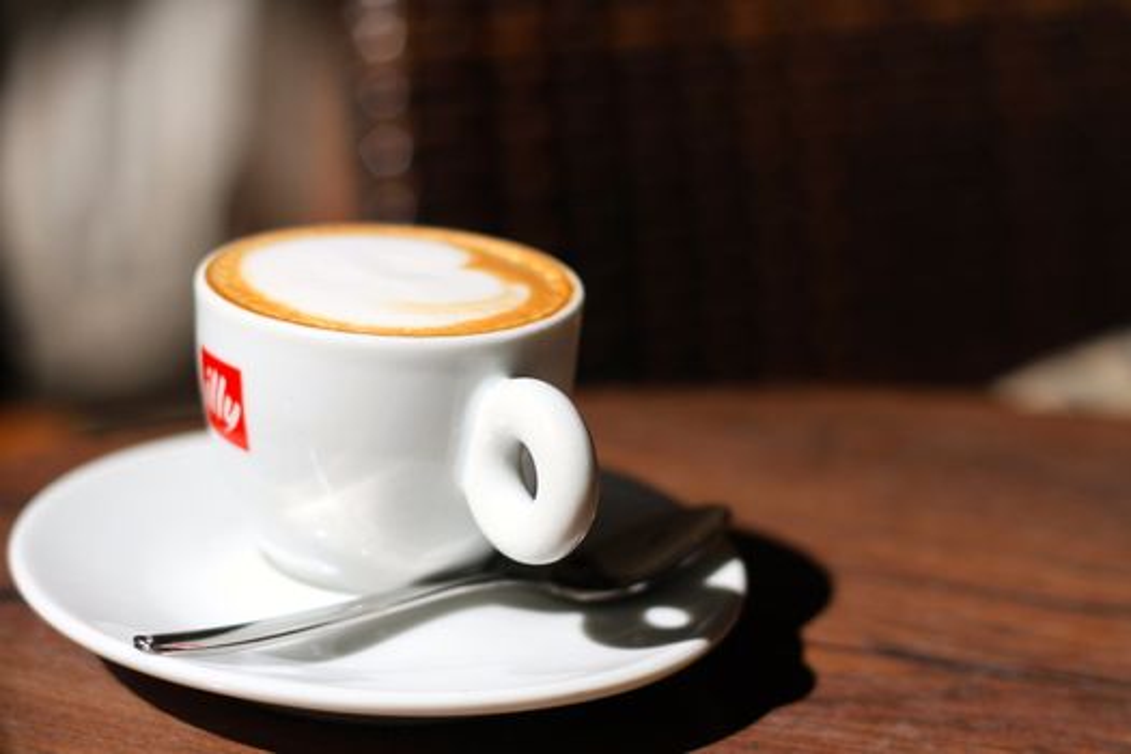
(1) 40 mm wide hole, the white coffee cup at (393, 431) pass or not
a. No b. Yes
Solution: a
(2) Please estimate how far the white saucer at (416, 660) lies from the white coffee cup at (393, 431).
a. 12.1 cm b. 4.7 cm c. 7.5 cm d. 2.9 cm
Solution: b
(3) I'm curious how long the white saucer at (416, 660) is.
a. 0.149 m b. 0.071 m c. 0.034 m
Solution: a
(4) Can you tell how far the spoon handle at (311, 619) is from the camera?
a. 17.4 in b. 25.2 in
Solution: a
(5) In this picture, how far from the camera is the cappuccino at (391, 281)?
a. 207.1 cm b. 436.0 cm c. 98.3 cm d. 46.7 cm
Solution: d
